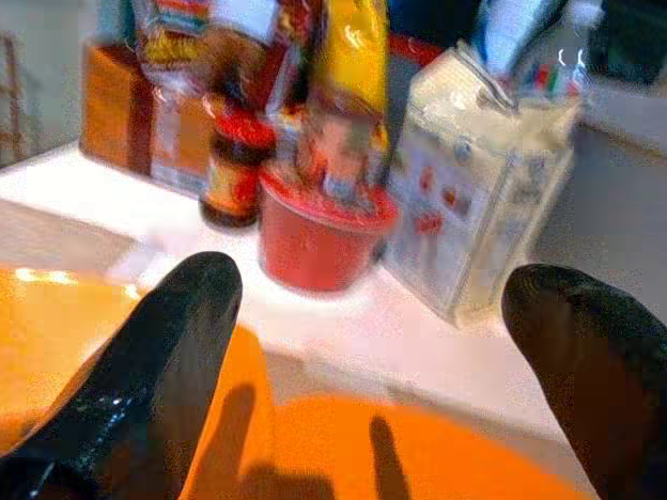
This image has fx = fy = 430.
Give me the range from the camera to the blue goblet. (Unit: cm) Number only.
blue goblet not visible
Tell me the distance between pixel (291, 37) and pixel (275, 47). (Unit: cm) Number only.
1.7
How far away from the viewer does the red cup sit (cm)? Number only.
35.6
